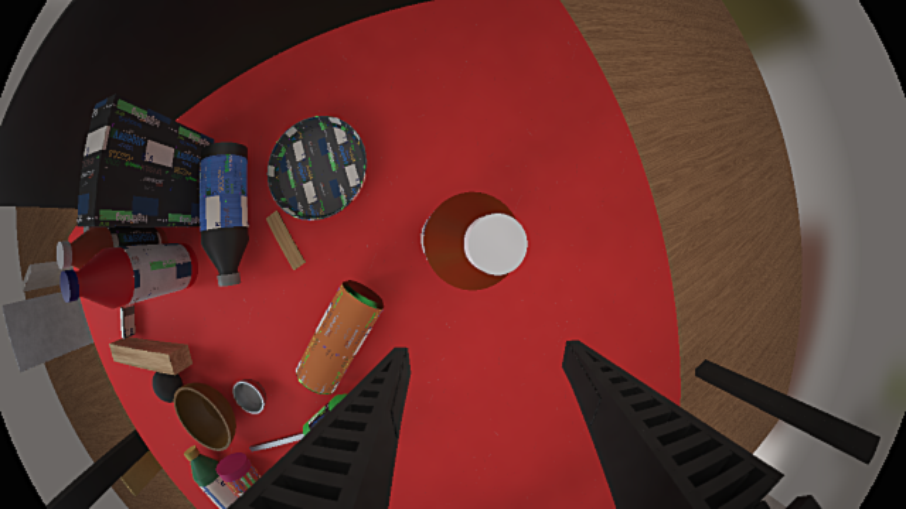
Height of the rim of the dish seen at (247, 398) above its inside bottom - 19 millimeters
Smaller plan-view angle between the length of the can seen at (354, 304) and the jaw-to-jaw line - 56 deg
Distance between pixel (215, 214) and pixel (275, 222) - 78 millimeters
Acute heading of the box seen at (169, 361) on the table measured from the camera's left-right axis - 3 deg
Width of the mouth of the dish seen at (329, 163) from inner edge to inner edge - 120 millimeters
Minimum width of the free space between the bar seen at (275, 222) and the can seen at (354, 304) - 58 millimeters
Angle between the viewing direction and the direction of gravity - 8 deg
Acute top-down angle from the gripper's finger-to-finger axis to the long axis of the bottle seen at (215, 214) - 87 deg
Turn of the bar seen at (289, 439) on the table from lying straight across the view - 25 deg
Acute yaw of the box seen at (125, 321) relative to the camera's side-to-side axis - 74 deg
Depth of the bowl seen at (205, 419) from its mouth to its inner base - 47 millimeters
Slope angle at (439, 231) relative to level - 62 deg
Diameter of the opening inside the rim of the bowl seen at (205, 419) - 102 millimeters
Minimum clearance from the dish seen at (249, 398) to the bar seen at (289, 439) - 59 millimeters
